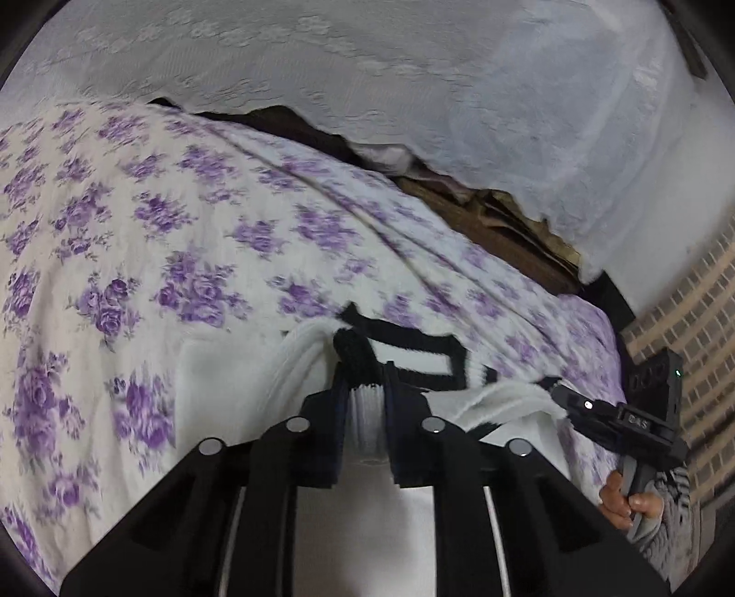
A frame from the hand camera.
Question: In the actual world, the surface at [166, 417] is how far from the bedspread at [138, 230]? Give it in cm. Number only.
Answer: 15

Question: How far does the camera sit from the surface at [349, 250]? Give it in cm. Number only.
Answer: 30

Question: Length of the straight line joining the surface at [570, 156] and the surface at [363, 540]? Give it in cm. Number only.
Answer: 66

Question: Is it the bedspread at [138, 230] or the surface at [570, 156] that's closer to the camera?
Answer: bedspread at [138, 230]

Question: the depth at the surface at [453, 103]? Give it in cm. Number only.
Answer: 38

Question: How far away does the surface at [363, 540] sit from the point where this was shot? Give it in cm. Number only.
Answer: 12

